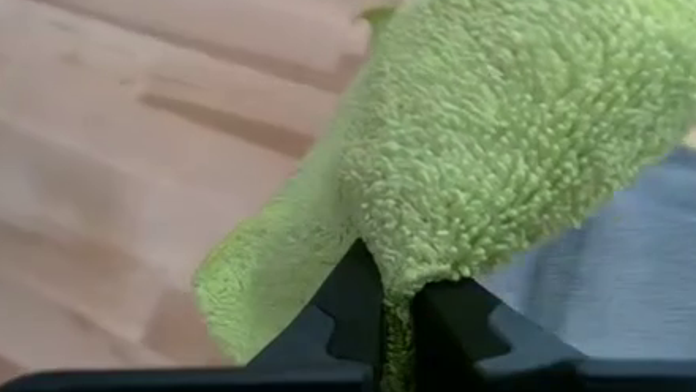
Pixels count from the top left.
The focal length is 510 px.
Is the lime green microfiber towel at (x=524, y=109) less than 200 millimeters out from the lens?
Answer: Yep
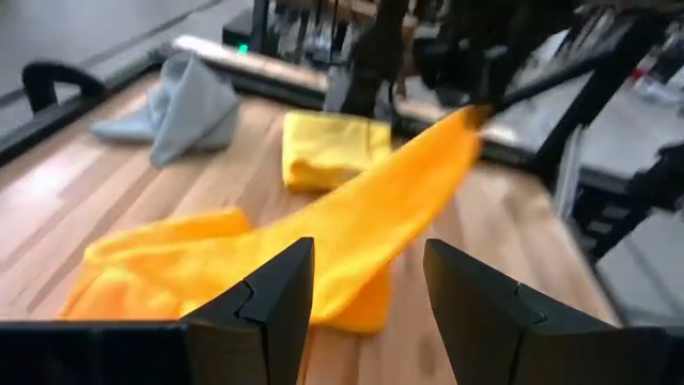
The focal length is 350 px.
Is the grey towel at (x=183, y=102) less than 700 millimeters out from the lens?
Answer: Yep
